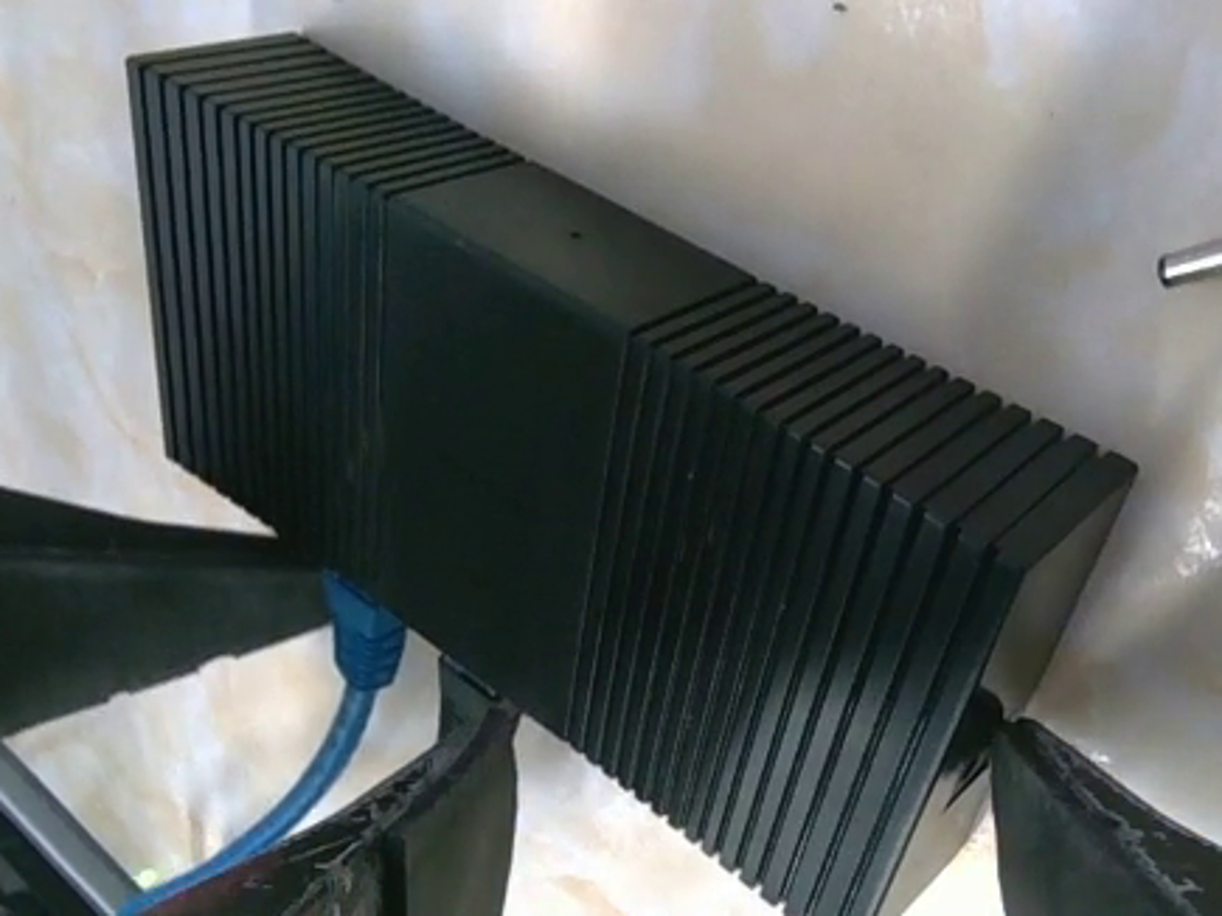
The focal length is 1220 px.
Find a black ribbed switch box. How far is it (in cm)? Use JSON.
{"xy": [720, 526], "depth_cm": 13.2}
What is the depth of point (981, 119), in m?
0.13
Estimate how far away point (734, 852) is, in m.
0.15
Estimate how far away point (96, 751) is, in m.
0.36
